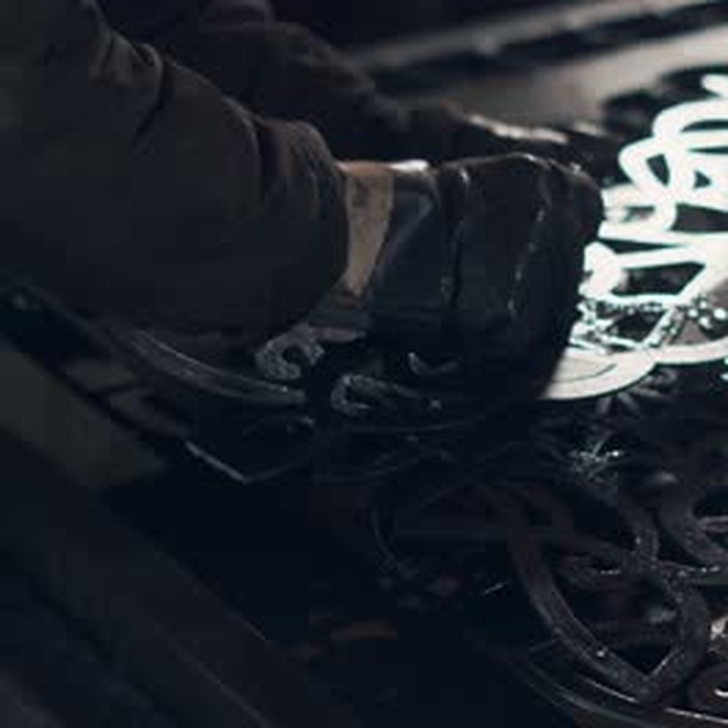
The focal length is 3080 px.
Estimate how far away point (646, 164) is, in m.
1.83
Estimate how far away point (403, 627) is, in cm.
147.0
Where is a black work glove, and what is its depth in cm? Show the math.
Position in the image: (481, 263)
Endpoints: (370, 318), (599, 199)
Span in pixels = √((599 − 370)² + (318 − 199)²) = 258 px
True span ≈ 13.0 cm
Distance from the camera = focal length × true span ÷ span in pixels = 3080 × 13.0 ÷ 258 = 155.2 cm
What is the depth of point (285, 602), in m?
1.49
